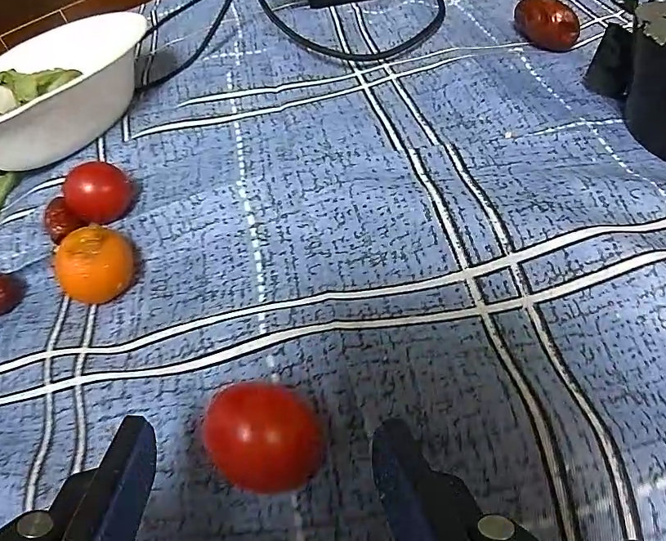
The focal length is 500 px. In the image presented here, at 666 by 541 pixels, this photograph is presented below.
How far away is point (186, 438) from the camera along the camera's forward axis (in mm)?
144

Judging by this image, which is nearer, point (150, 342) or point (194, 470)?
point (194, 470)

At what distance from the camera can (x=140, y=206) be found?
22.5 centimetres

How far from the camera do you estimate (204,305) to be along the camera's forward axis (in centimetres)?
17.7

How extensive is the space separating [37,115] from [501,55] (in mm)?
251

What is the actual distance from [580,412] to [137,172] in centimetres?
22.3

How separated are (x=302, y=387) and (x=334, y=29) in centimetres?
24.5

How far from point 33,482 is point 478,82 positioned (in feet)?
0.858

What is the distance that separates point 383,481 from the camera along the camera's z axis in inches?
4.09

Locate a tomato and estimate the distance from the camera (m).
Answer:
[263,437], 0.114 m

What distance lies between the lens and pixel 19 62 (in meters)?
0.288

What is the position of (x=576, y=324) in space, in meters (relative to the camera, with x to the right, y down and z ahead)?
(0.077, 0.015, 0.143)

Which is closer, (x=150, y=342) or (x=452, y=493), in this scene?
(x=452, y=493)

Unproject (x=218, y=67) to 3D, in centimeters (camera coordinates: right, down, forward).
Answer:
(-6.9, -13.0, 29.5)

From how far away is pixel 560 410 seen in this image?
0.124 meters

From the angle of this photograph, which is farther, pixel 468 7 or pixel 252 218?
pixel 468 7

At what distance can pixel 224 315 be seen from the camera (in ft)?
0.561

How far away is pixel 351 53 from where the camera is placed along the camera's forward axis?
10.83 inches
